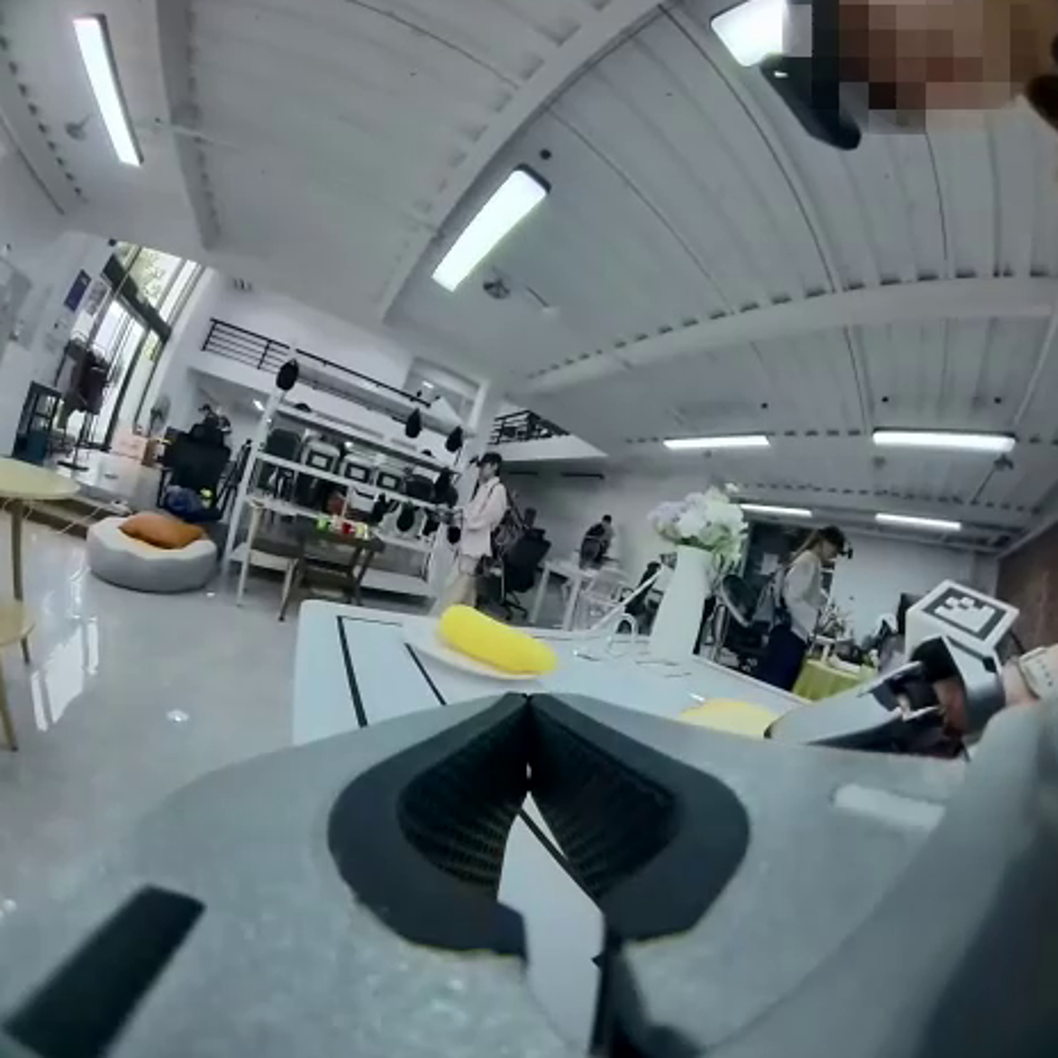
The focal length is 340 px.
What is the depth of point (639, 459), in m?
4.899
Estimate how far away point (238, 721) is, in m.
1.055
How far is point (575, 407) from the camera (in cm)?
451.1
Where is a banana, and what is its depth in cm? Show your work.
Location: (493, 641)
Edges: (441, 621), (551, 671)
Span in the image = sqrt((551 - 441)^2 + (671 - 621)^2) = 121 px
Real span ≈ 15.0 cm
Depth = focal length * real span / span in the image = 340 * 15.0 / 121 = 42.1 cm
